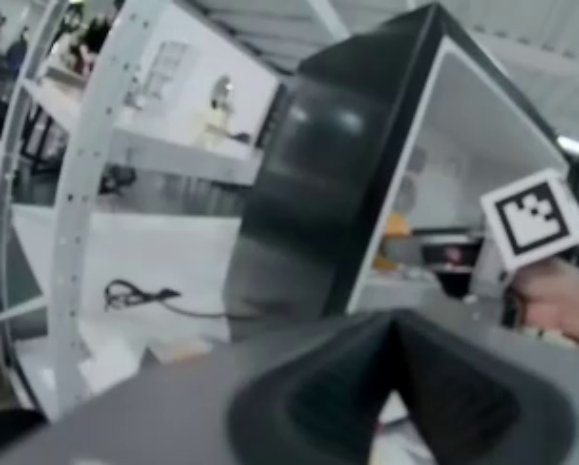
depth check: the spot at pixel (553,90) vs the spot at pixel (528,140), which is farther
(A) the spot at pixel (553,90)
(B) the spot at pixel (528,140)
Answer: (A)
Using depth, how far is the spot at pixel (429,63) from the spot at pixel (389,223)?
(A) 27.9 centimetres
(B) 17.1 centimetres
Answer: (B)
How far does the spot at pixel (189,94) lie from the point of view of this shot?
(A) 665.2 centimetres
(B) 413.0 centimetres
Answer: (B)
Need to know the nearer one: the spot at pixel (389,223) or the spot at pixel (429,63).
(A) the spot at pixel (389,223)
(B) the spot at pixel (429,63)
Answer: (B)
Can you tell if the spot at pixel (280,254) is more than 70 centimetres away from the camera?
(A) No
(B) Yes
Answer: (A)
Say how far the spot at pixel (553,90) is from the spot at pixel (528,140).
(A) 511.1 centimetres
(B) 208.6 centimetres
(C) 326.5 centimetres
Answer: (C)
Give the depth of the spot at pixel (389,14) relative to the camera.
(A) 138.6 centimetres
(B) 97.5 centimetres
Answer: (B)
